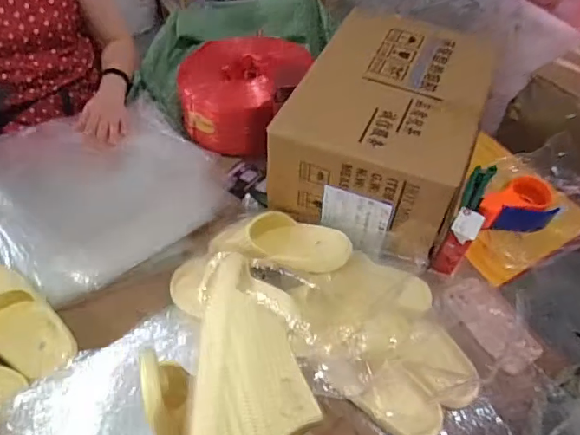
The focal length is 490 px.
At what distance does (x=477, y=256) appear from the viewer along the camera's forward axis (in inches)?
34.30

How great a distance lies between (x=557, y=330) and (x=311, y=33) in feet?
3.498

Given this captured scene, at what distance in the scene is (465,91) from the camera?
29.76 inches

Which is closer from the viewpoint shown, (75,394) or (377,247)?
(75,394)

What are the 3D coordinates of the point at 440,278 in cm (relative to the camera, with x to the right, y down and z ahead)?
(24.2, 9.8, 78.8)

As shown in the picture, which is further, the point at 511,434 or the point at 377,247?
the point at 377,247

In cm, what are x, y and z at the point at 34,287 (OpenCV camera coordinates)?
(-38.9, 10.6, 75.4)

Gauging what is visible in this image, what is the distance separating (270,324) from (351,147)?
0.418 metres

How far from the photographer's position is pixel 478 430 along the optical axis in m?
0.680

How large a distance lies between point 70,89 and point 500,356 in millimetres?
1018

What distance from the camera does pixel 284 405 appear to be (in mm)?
290

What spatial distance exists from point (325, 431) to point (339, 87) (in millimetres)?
496

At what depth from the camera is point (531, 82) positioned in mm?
1516

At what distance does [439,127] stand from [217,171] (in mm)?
394

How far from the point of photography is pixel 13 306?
2.383 ft

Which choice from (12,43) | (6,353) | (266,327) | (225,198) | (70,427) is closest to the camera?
(266,327)

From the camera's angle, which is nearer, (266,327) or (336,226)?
(266,327)

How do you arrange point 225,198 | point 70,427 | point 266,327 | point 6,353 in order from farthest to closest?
point 225,198
point 6,353
point 70,427
point 266,327

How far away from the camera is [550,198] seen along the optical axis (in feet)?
3.000

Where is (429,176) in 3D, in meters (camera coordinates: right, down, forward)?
(0.185, -0.055, 0.651)

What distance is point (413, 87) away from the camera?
30.13 inches

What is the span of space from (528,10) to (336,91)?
76.35 inches

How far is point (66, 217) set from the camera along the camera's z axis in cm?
82.1
